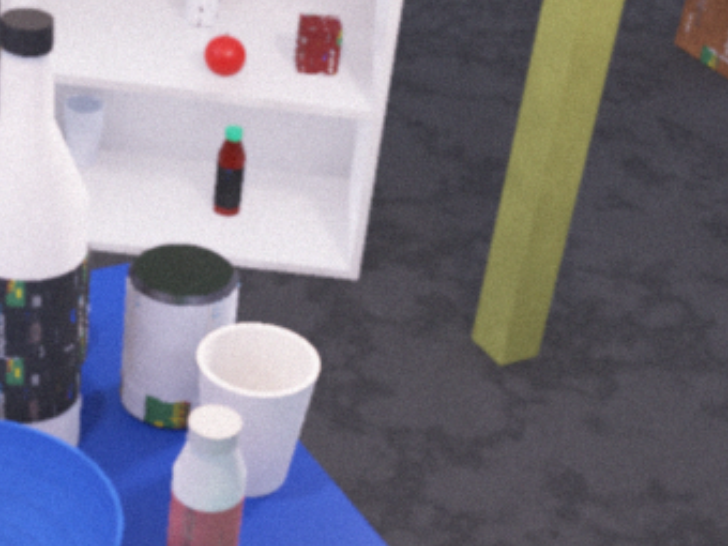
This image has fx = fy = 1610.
[request] What depth does the camera see the bottle near (24, 249) at? A rough figure will do.
[reply] 953mm
[request] closer to camera: the spot at (9, 450) or the spot at (273, 24)?
[reply] The spot at (9, 450)
[request] depth from camera for the spot at (11, 332)
A rough figure will do.
[reply] 984mm
[request] Is the spot at (86, 493) less than 730mm from the camera?
[reply] No
[request] Give me the range from the camera to the spot at (69, 435). A rough figure will do.
[reply] 1054mm
[request] Guess how far the spot at (296, 217) is from the lens. A rough figure will do.
[reply] 2742mm
[request] i need the depth for the spot at (609, 292)
A rough figure will do.
[reply] 2705mm
